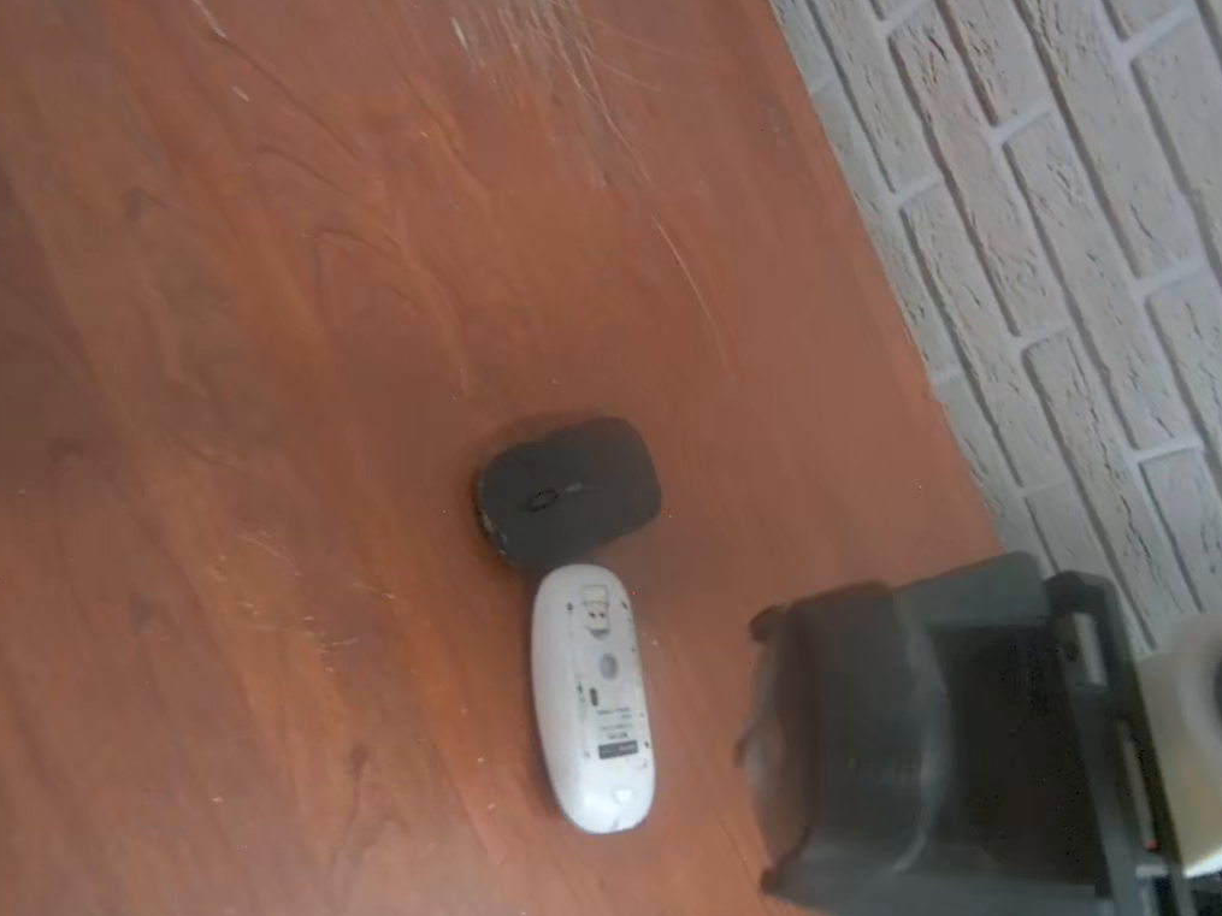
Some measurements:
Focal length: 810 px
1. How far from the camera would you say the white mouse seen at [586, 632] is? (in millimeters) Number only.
370
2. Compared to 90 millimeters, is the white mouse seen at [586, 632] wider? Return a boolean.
false
